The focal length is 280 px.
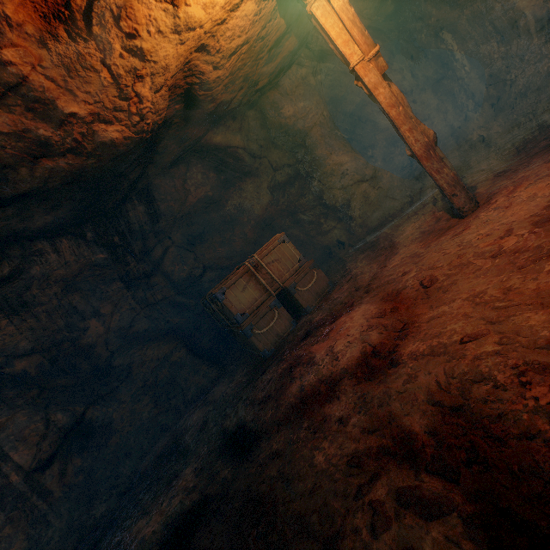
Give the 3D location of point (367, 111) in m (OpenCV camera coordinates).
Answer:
(4.98, -8.83, 14.83)

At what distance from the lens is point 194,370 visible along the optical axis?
6840 mm

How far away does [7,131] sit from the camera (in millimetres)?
3354

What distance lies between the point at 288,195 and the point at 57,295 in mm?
7253

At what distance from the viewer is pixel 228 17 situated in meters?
4.12

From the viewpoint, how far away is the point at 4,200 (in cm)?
457

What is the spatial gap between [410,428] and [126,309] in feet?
26.6

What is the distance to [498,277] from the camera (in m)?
2.67

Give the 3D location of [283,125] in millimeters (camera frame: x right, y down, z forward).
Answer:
(241, -4435, 8133)

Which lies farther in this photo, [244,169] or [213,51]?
[244,169]

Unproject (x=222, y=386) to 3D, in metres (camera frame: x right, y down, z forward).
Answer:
(-1.16, 2.44, 6.02)

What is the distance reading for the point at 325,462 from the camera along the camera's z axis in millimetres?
2332

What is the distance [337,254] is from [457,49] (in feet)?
28.1

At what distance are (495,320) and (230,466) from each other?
10.5 feet

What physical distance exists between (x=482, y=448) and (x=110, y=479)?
21.8ft

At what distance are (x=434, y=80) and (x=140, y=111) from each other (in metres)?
16.3

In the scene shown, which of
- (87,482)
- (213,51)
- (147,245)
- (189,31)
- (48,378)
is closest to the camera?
(189,31)

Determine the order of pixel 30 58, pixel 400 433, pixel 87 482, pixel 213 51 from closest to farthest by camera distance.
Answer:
pixel 400 433 < pixel 30 58 < pixel 213 51 < pixel 87 482

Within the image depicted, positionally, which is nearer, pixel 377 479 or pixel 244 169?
pixel 377 479

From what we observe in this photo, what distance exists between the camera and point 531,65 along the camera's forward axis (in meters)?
7.68

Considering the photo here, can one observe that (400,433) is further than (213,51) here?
No

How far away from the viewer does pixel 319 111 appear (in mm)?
7926

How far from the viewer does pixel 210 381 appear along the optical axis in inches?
257
